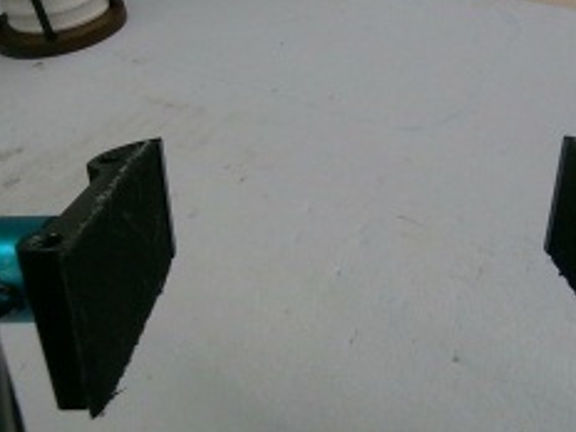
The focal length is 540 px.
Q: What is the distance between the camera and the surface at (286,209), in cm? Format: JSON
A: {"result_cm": 25.6}
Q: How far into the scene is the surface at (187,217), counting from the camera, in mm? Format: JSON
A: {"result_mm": 260}
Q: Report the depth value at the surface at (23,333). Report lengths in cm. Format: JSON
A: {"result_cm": 22.0}
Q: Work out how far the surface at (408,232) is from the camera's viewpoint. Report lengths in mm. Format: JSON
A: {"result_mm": 237}
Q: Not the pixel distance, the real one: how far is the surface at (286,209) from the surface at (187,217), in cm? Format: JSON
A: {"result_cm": 4.7}
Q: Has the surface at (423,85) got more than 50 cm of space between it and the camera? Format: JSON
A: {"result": false}
